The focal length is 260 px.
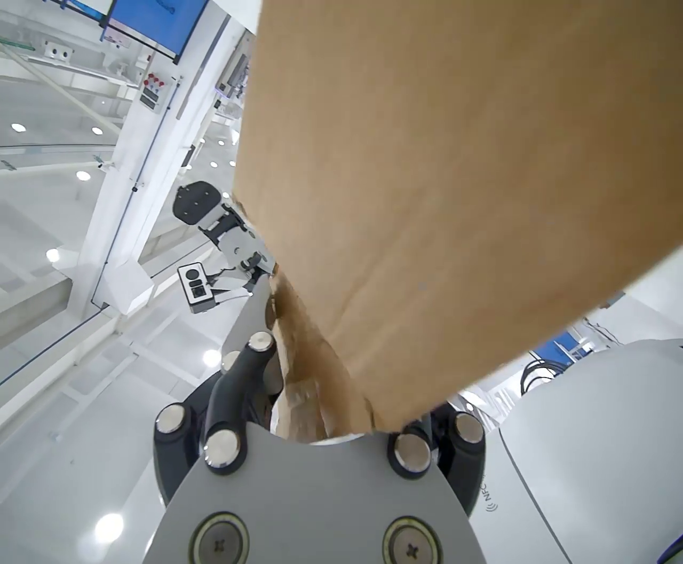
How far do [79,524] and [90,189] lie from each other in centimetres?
425.6

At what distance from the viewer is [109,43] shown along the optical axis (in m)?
2.96

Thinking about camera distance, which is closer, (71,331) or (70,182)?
(71,331)

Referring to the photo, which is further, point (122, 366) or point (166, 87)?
point (122, 366)

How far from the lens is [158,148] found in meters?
3.21

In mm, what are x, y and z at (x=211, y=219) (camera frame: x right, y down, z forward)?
(-136, -79, 306)

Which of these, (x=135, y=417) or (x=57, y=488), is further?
(x=135, y=417)

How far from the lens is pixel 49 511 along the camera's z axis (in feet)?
8.32

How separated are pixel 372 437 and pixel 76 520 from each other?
450.6cm

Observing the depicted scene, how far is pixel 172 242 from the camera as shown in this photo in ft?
15.37

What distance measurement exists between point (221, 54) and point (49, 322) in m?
4.16

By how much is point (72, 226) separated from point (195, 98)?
238.5cm

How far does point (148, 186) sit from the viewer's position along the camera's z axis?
3.26 metres

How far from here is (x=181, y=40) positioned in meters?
2.97

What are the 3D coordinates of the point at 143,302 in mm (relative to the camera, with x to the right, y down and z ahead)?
(-2582, 222, 3699)

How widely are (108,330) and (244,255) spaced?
4.37 metres

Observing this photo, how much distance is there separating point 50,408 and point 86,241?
2.08 meters

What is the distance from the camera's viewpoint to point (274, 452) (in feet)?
0.20

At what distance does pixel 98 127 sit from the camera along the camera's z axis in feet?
12.49

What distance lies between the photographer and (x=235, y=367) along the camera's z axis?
8.7 cm

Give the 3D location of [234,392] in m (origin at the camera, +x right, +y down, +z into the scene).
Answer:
(-0.026, 0.031, 0.076)
